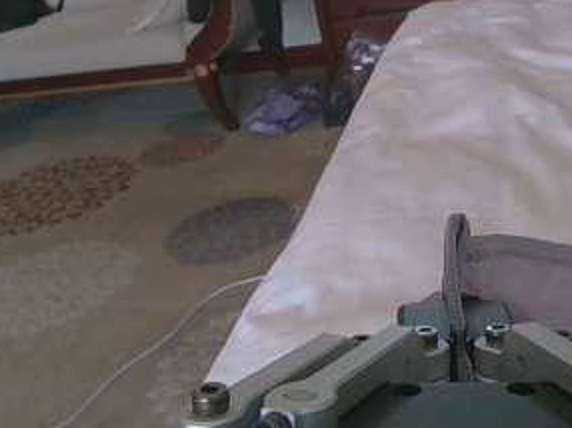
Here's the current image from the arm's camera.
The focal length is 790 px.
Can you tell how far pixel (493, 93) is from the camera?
94.2cm
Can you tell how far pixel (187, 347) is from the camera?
176.2cm
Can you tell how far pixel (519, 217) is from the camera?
66.0cm
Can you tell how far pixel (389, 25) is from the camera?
288.2cm
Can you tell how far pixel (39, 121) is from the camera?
352.9cm
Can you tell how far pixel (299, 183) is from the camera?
239.6cm
